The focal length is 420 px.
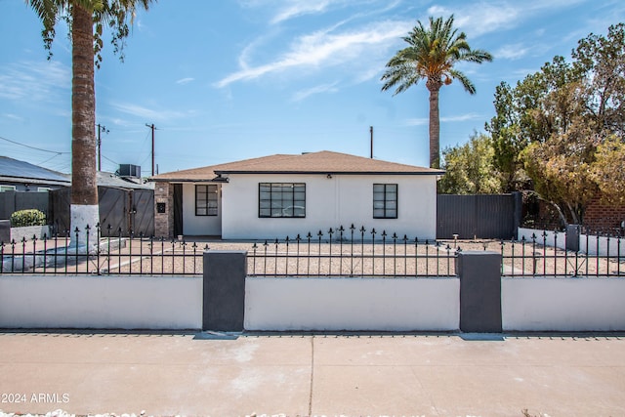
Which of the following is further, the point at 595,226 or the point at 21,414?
the point at 595,226

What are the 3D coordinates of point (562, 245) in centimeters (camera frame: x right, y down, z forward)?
(877, 130, 1466)

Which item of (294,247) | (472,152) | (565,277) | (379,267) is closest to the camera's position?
(565,277)

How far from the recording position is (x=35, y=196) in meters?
17.6

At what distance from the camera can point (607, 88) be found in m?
15.7

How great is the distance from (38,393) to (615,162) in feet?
45.9

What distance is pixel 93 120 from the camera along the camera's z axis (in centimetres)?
1097

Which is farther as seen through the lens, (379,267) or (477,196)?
(477,196)

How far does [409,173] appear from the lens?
1542cm

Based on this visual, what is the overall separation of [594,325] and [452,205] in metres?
11.4

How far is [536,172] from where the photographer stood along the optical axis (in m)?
15.3

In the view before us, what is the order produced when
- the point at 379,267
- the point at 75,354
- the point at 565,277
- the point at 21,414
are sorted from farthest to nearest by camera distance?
the point at 379,267
the point at 565,277
the point at 75,354
the point at 21,414

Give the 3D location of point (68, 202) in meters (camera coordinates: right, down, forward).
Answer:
(-10.21, -0.25, 17.48)

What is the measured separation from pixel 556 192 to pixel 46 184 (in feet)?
73.4

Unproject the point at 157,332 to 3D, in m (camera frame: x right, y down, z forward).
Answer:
(-2.22, 1.77, 5.97)

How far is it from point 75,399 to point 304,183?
12156 millimetres

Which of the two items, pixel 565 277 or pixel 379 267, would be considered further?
pixel 379 267

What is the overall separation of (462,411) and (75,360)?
4344mm

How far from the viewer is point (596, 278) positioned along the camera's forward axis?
613 cm

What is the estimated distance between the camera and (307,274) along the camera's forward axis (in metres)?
6.16

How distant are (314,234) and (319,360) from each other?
1040 cm

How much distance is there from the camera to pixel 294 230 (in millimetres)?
15695

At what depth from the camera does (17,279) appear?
607 cm
